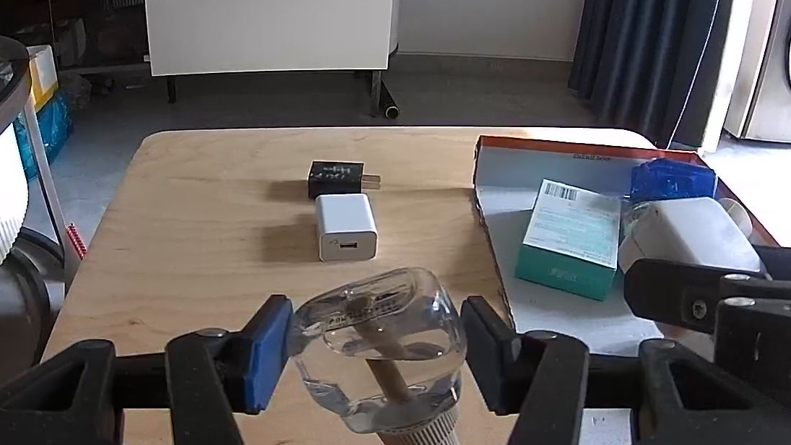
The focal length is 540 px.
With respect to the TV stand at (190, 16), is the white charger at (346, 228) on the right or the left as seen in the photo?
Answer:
right
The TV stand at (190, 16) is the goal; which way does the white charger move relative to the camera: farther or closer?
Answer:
farther
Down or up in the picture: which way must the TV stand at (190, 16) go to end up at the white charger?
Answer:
down
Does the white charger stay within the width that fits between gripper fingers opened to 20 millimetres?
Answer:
no
